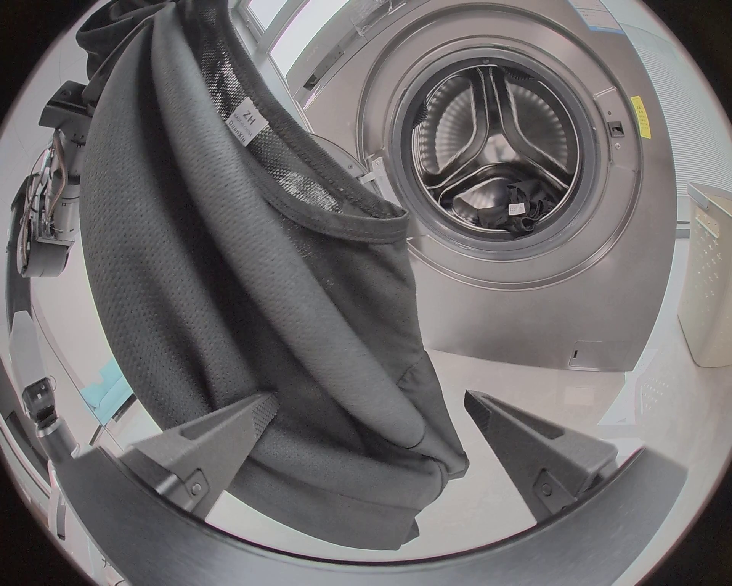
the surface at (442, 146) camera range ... 47 centimeters
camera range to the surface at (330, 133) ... 34 centimeters
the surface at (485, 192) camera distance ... 48 centimeters
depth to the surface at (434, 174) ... 54 centimeters
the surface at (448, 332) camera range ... 48 centimeters
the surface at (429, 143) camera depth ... 49 centimeters
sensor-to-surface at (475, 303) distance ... 38 centimeters
